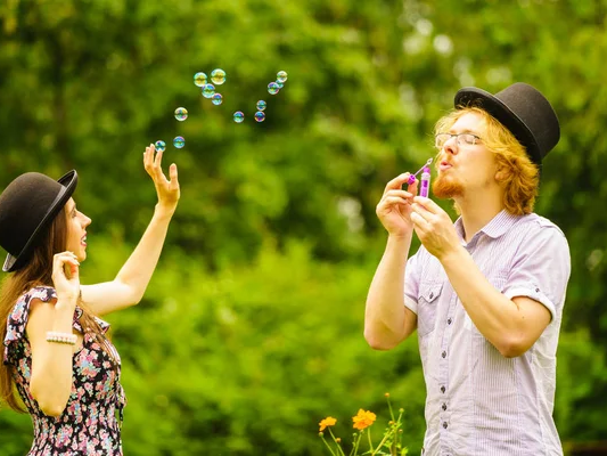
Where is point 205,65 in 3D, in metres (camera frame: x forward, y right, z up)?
(23.49, -1.13, 1.86)

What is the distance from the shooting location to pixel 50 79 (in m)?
22.7

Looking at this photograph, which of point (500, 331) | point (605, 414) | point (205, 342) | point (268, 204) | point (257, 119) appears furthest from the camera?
point (268, 204)

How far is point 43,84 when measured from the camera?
22881 millimetres

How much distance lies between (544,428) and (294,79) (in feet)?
61.9

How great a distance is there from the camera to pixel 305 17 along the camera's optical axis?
83.0ft

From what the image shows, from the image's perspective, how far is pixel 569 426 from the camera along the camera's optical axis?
19.6m

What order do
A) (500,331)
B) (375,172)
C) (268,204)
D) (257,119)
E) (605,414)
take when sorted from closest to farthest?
(500,331), (257,119), (605,414), (268,204), (375,172)

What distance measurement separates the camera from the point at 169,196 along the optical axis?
306 inches

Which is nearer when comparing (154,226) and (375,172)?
(154,226)

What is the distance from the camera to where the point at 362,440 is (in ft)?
40.9

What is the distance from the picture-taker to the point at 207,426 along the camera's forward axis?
12.5m

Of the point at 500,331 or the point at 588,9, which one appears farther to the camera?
the point at 588,9

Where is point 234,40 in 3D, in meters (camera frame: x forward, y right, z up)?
(23.47, -0.80, 2.15)

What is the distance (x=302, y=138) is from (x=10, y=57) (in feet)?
19.6

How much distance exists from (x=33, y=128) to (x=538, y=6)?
8403mm

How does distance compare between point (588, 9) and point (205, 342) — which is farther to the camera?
point (588, 9)

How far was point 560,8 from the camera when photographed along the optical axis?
28.4 meters

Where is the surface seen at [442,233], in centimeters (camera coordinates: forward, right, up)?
(601, 41, -2)

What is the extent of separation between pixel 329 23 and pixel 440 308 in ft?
80.7

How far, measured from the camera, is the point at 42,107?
76.9ft

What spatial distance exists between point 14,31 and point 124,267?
12.9 m

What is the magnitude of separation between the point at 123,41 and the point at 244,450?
10.7 meters
